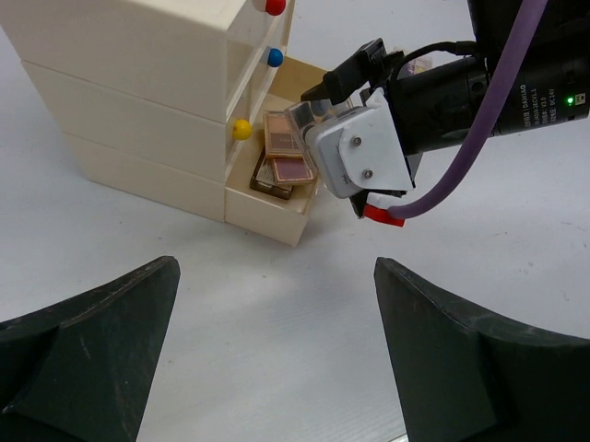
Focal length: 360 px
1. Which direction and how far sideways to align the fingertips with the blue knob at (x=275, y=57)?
About 1.1 centimetres left, I think.
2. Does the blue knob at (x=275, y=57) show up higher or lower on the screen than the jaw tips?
The blue knob at (x=275, y=57) is higher in the picture.
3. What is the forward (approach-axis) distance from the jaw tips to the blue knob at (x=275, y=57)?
Approx. 29.9 centimetres.
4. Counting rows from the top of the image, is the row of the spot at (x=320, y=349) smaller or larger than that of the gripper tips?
The row number is larger for the spot at (x=320, y=349).
